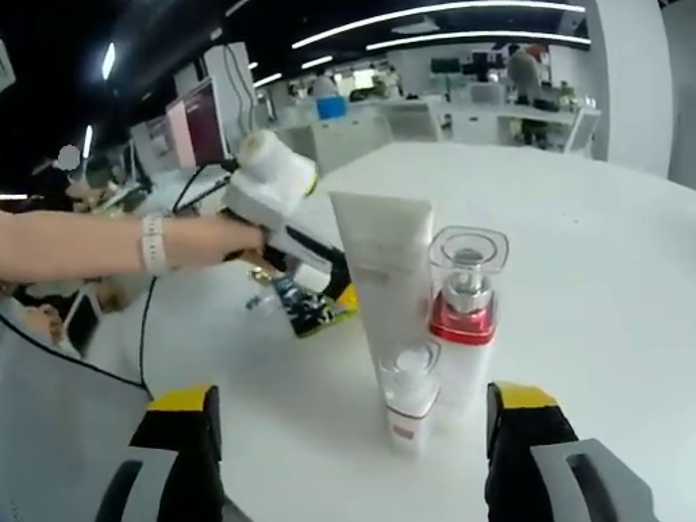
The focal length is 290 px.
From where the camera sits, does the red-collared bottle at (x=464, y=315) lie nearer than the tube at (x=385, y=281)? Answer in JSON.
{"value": true}
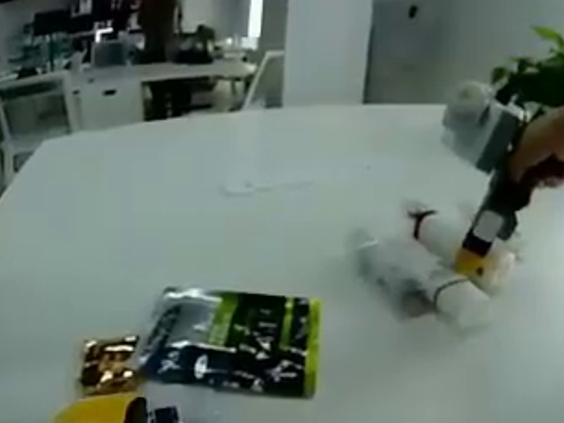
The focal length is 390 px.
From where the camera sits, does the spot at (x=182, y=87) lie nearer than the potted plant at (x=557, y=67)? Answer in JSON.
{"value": false}
